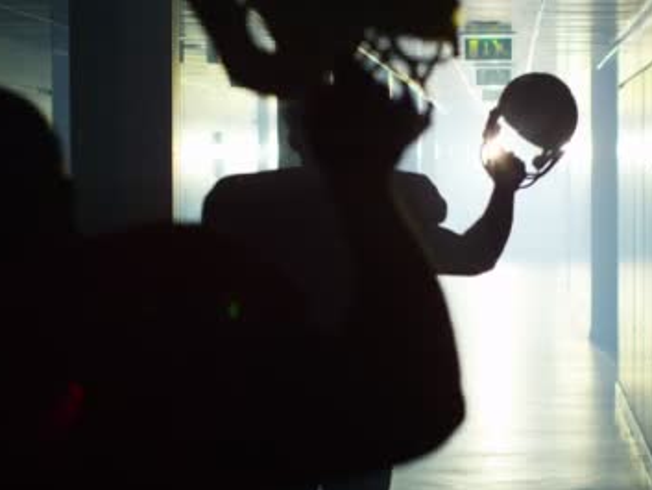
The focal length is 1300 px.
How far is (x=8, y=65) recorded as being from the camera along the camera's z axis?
335 cm

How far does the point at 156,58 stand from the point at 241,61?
3033 millimetres

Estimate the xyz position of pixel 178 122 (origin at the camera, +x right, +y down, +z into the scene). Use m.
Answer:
(-0.49, -0.40, 4.29)

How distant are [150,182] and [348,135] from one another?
308 cm

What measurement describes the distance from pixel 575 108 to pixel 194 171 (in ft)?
11.9

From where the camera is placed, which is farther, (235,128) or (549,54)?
(549,54)

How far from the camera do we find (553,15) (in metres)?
9.54

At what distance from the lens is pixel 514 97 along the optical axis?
79.5 inches

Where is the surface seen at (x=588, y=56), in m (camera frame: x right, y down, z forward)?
(2.67, -1.92, 13.12)

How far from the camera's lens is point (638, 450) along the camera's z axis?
29.3ft

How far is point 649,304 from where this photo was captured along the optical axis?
8434mm

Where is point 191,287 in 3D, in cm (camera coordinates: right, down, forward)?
(-11, 3, 104)

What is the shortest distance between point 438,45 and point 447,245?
1232mm

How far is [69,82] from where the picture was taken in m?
3.74

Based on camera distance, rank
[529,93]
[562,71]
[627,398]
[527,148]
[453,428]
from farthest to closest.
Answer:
1. [527,148]
2. [562,71]
3. [627,398]
4. [529,93]
5. [453,428]

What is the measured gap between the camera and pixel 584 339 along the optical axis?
15.4 m

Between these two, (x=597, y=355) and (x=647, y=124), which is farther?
(x=597, y=355)

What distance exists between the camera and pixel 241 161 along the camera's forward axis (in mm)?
8199

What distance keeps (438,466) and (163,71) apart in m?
4.79

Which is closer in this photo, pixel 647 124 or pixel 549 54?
pixel 647 124

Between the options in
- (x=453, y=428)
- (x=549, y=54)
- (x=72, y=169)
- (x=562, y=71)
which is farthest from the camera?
(x=562, y=71)

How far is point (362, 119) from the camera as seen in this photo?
1022mm

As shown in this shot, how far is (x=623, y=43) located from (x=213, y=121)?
14.1ft
